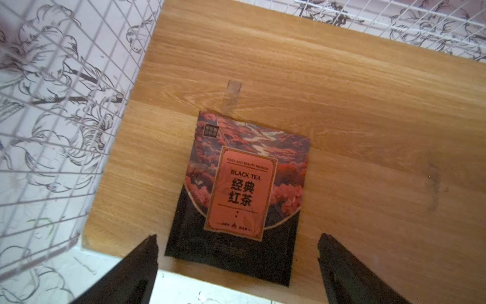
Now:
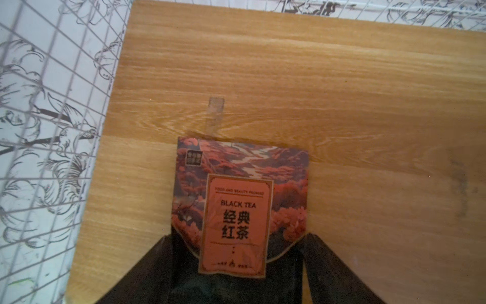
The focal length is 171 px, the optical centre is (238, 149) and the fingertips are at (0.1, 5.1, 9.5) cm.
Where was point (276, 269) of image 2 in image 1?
[271, 235]
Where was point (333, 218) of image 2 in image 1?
[324, 198]
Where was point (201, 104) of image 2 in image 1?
[221, 85]
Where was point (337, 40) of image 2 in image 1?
[344, 47]
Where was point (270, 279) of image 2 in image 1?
[265, 243]
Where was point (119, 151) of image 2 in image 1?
[144, 115]
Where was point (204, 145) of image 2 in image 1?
[221, 121]
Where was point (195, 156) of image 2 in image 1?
[212, 130]
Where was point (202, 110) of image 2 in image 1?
[221, 91]
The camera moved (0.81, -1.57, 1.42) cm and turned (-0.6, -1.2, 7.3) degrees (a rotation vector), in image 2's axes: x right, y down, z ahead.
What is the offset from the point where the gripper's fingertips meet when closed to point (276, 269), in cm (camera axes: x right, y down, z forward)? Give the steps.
In image 1: (271, 235)
Lens distortion: small
With the camera's turn undone = (271, 235) rotated by (0.6, 1.2, -7.3) degrees = (285, 228)
Shift in y = 228 - 269 = -41 px
Pixels from centre = 228 - 149 = 79 px
Depth = (focal length × move down - pixels from centre × move ahead) / shift = (171 × (-1.57) - 79 × 1.42) / (-41) = (-268.47 - 112.18) / (-41) = -380.65 / (-41) = 9.3 cm
Right of the camera ≈ 2.0 cm
Down from the camera ≈ 6.1 cm
From the fingertips = (right, down, depth) - fingertips = (2.0, 6.1, 9.3) - (0.1, 5.1, 9.5) = (1.9, 1.0, -0.2) cm
Between the fingers? yes
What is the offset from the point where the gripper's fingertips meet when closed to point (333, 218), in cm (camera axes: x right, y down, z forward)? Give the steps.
In image 1: (324, 198)
Lens distortion: small
With the camera's turn undone = (324, 198) rotated by (0.6, 1.2, -7.3) degrees = (334, 185)
Shift in y = 185 - 218 = -33 px
Pixels from centre = 185 - 149 = 36 px
Depth = (focal length × move down - pixels from centre × move ahead) / shift = (171 × (-1.57) - 36 × 1.42) / (-33) = (-268.47 - 51.12) / (-33) = -319.59 / (-33) = 9.7 cm
Right of the camera ≈ 5.4 cm
Down from the camera ≈ 3.7 cm
From the fingertips = (right, down, depth) - fingertips = (5.4, 3.7, 9.7) - (0.1, 5.1, 9.5) = (5.3, -1.4, 0.2) cm
Between the fingers? no
